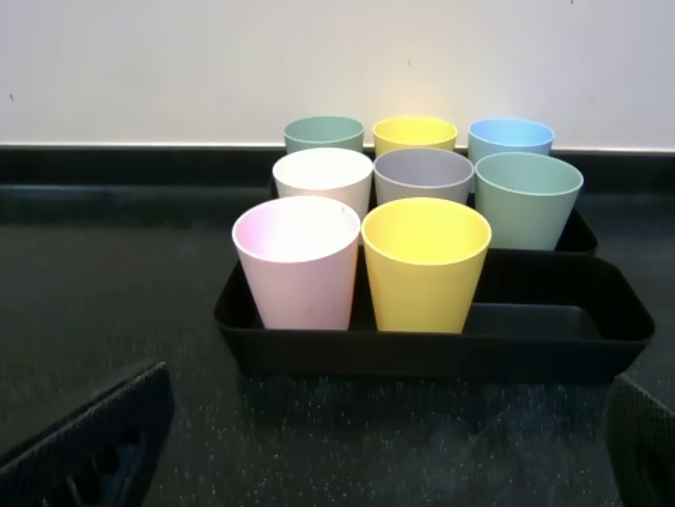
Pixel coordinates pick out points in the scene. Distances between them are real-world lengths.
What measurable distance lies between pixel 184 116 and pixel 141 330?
0.861ft

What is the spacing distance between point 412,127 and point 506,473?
0.32 m

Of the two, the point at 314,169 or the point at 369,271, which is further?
the point at 314,169

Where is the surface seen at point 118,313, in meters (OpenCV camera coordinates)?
(-0.167, 0.046, 0.360)

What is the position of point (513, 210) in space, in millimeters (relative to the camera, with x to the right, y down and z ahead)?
(130, -31, 327)

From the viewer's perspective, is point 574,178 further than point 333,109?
No

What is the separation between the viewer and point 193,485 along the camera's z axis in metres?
0.24

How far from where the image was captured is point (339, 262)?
0.26m

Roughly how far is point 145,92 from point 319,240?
31.3 cm

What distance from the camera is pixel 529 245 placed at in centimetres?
34.1

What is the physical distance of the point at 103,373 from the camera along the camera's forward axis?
306 mm

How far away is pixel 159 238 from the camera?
44.7cm

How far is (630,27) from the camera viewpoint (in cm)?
39.8

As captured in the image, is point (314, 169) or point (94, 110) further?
point (94, 110)

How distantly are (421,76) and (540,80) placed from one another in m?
0.12

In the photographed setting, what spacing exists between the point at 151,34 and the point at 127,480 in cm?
47.8

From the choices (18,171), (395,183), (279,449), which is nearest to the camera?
(279,449)

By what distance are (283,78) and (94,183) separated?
25.2 cm

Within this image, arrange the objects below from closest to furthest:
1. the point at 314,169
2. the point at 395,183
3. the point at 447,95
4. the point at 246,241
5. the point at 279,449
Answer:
the point at 279,449 → the point at 246,241 → the point at 395,183 → the point at 314,169 → the point at 447,95

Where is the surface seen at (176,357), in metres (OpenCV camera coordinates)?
(-0.109, 0.071, 0.318)

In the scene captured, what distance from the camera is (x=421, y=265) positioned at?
242 mm

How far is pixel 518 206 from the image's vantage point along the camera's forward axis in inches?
12.71

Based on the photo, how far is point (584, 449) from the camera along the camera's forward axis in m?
0.24
